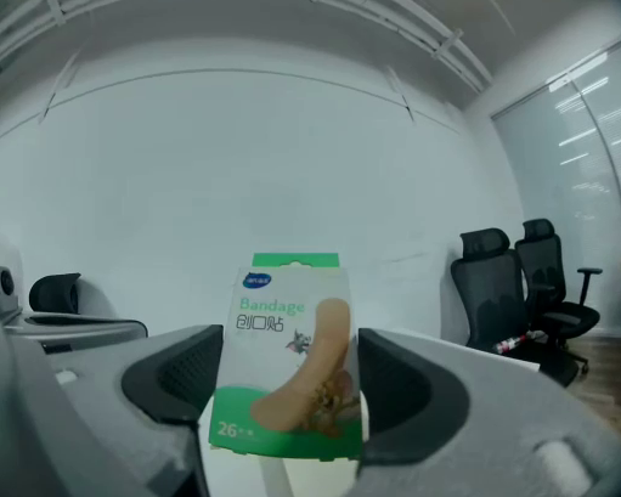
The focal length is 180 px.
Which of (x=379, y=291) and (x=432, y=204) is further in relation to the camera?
(x=432, y=204)

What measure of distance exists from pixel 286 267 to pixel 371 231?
0.805 metres

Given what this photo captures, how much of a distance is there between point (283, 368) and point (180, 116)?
0.956 m

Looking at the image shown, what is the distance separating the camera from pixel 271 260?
0.119 m

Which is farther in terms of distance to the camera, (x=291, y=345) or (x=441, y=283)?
(x=441, y=283)

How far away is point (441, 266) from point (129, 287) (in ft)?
5.130

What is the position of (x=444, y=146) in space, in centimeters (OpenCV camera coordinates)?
(112.8, -81.5, 123.0)

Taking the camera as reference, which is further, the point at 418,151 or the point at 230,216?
the point at 418,151

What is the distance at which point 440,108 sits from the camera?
136.2cm

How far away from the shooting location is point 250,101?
683 mm

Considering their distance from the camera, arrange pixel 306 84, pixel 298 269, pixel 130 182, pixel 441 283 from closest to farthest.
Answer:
1. pixel 298 269
2. pixel 130 182
3. pixel 306 84
4. pixel 441 283

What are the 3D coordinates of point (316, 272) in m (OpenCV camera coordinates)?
(0.004, 0.014, 0.107)

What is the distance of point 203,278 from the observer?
0.579 meters

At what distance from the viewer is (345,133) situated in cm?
85.6

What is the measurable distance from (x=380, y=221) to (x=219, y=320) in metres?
0.823

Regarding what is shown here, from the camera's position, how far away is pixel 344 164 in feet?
2.724

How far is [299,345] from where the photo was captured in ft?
0.277

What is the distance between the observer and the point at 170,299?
0.528 meters

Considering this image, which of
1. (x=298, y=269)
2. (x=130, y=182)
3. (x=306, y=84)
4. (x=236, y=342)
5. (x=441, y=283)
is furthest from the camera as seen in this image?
(x=441, y=283)

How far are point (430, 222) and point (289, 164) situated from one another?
90.1 centimetres

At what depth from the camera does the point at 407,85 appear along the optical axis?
1206 millimetres

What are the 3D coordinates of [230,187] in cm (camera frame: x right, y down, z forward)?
(-30.4, -23.1, 63.5)

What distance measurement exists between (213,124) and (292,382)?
0.893 meters
